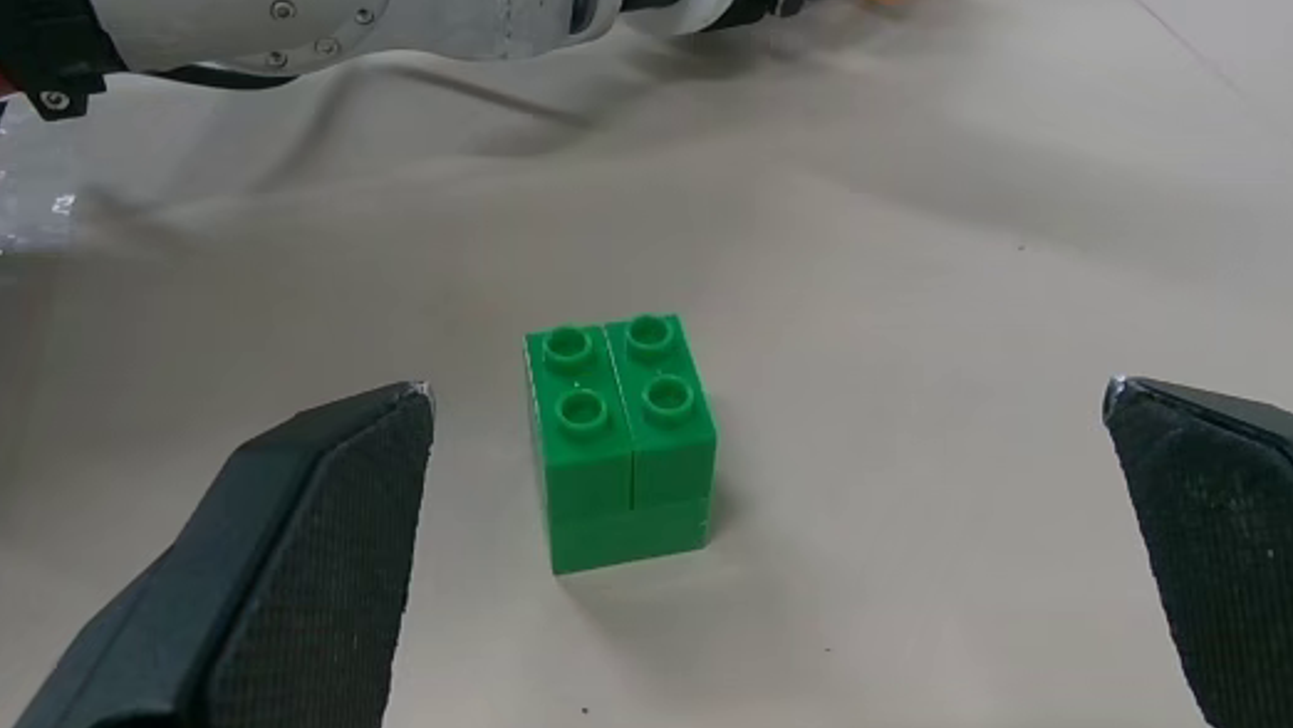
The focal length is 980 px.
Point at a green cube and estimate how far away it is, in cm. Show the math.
Position in the image: (660, 387)
Opposite edges: (650, 314), (679, 502)
Size in the image = √((679 - 650)² + (502 - 314)²) = 190 px
Physical size ≈ 3.7 cm
Depth = focal length × physical size / size in the image = 980 × 3.7 / 190 = 19.1 cm
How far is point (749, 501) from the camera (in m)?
0.207
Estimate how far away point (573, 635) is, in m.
0.186
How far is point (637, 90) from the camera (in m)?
0.303
